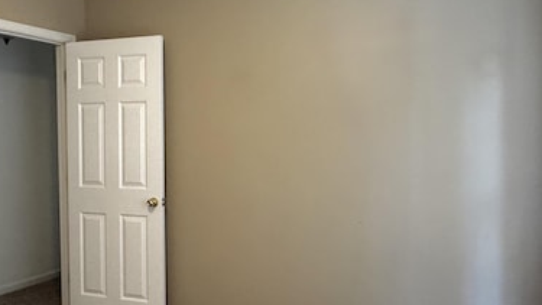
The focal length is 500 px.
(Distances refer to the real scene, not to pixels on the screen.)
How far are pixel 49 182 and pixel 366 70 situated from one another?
11.0 feet

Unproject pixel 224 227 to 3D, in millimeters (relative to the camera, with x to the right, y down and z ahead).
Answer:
(-305, 489, 3243)

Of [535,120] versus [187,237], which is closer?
[535,120]

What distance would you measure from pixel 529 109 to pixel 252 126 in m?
1.50

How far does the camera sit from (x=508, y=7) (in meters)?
2.58

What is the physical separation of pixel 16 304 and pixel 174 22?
2601 millimetres

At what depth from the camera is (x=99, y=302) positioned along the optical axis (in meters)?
3.43

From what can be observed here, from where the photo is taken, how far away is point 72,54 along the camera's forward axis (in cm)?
343

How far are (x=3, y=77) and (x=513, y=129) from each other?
3.96m

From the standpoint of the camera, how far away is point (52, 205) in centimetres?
477

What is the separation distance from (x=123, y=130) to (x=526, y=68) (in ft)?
7.86

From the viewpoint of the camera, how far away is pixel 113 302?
340cm

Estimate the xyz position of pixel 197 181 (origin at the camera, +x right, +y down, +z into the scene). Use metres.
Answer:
(-0.49, 0.19, 3.30)

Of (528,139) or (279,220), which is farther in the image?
(279,220)

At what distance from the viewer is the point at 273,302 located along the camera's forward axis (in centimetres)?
313

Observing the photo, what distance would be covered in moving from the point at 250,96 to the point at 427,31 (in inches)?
42.5

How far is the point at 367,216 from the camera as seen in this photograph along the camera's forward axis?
2.89 m

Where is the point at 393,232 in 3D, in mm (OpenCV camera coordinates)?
(675, 441, 2833)

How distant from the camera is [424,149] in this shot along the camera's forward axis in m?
2.76

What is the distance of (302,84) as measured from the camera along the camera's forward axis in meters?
3.00

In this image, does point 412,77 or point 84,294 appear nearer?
point 412,77
